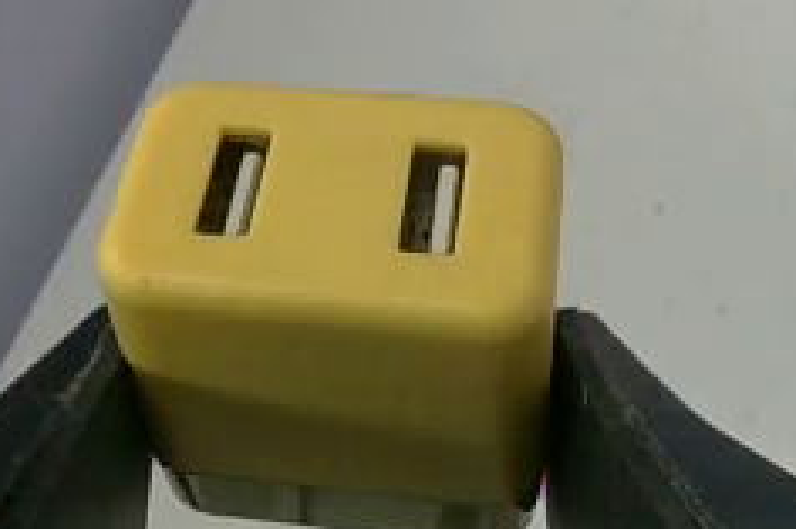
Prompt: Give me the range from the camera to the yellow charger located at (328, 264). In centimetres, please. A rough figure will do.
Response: ~11 centimetres.

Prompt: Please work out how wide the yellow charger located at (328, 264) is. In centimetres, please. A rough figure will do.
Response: ~4 centimetres.

